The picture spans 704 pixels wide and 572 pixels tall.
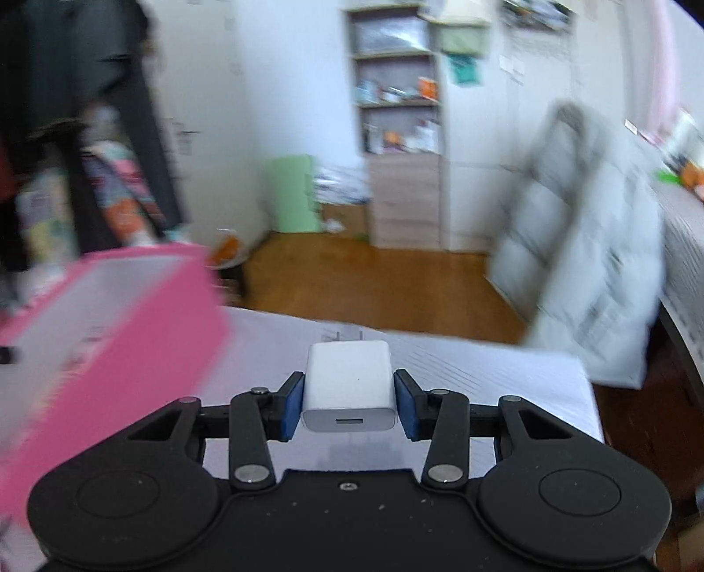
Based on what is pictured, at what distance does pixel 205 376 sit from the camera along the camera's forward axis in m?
0.297

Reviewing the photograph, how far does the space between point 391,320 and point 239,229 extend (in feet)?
4.308

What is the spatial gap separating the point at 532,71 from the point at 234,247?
188.6 cm

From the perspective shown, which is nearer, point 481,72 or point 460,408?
point 460,408

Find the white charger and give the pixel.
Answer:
(349, 390)

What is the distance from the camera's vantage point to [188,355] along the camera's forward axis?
27.2cm

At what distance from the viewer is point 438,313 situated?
152.1cm

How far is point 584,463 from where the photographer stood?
5.1 cm

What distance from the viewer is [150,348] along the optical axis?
0.225 metres

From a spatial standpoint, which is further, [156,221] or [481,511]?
[156,221]

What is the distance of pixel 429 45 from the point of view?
1.316 m

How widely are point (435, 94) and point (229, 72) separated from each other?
54.89 inches

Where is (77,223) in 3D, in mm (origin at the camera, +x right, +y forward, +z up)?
(-836, 739, 257)

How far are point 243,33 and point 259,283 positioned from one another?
1872 mm

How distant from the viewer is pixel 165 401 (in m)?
0.240

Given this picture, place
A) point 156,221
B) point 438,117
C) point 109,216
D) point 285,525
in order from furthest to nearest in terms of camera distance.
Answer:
point 438,117
point 156,221
point 109,216
point 285,525

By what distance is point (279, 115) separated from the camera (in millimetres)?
2048

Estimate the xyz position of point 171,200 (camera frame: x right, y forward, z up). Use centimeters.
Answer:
(-53.5, 86.0, 32.3)
